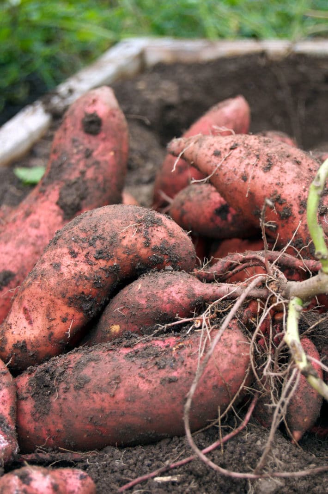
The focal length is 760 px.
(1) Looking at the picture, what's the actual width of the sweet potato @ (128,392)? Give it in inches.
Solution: Approximately 2.9 in.
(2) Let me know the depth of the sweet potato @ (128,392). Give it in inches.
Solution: Approximately 22.3 in.
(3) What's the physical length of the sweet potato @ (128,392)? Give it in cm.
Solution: Approximately 17.7 cm.
